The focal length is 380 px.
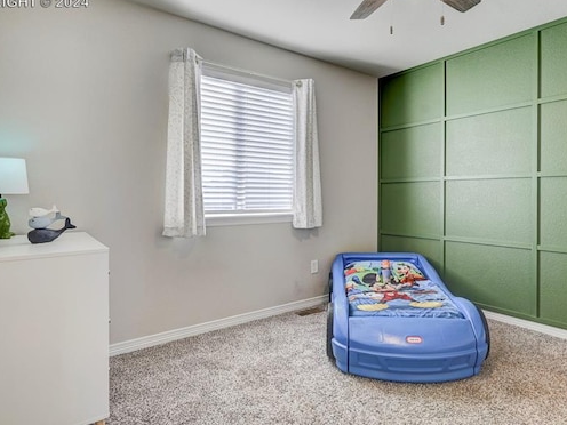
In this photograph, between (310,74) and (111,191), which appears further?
(310,74)

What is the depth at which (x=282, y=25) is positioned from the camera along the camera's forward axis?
298cm

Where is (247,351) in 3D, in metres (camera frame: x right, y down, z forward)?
(-0.25, 0.98, 2.69)

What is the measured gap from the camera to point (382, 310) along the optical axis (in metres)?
2.55

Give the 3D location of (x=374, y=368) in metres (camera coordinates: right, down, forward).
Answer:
(0.54, 0.92, 2.19)

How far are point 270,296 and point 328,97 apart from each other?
6.74 ft

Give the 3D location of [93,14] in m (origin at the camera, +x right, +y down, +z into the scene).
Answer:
(-1.25, -1.31, 2.59)

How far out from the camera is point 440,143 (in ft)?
11.9

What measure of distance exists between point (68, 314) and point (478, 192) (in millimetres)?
3235

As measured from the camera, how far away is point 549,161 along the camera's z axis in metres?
2.83

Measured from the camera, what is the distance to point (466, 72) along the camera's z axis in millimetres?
3385

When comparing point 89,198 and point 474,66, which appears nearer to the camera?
point 89,198

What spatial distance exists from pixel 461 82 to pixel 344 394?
2.96 meters

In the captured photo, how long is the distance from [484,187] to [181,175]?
261 centimetres

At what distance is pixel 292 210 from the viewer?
3.58m

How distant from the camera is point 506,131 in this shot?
10.2 feet

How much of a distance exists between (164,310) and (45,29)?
2.01 meters

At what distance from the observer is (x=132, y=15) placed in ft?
8.96

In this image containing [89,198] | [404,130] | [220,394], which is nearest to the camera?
[220,394]

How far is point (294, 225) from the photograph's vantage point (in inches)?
139

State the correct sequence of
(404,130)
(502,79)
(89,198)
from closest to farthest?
1. (89,198)
2. (502,79)
3. (404,130)

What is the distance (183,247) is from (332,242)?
157 centimetres

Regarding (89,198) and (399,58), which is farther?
(399,58)
